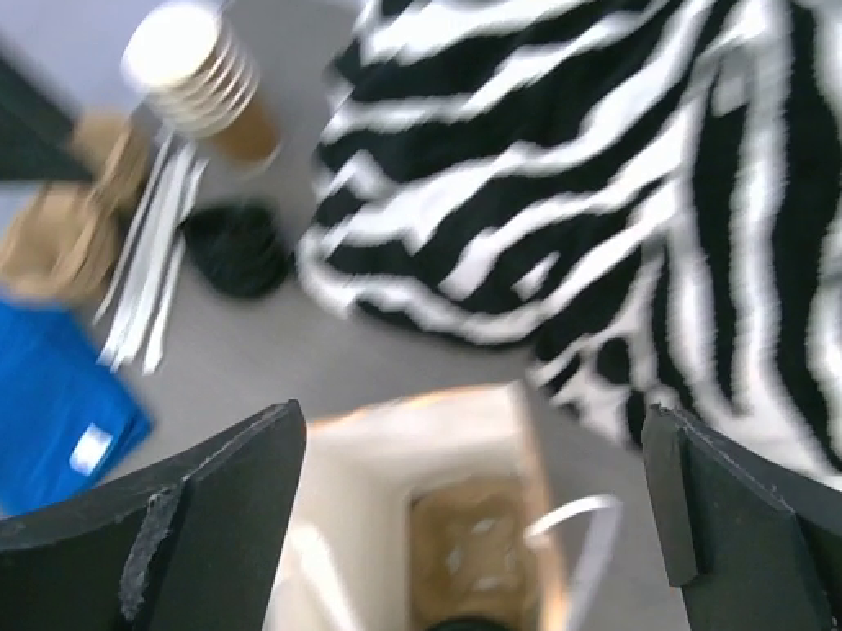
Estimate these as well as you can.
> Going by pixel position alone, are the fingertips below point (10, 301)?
Yes.
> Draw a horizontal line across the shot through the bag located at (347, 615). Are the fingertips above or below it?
The fingertips appear above the bag located at (347, 615) in the shot.
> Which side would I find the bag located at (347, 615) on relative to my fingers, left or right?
Left, that's it.
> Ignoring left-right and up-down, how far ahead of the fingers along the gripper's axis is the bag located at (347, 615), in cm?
About 1.3 centimetres, forward only.
